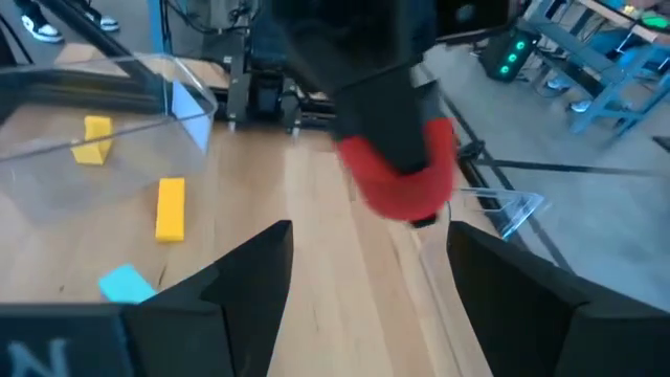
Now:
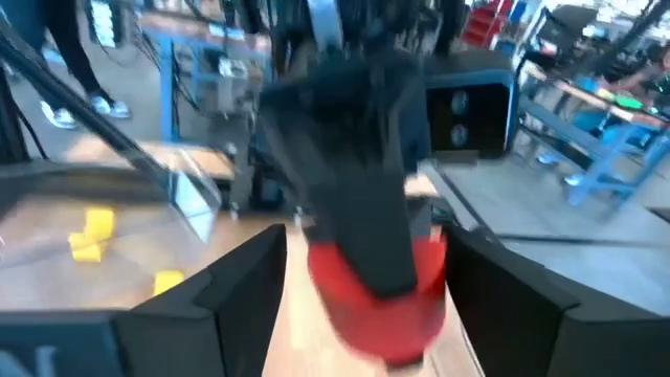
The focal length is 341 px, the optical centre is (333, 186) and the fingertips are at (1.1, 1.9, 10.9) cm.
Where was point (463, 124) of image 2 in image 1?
[470, 4]
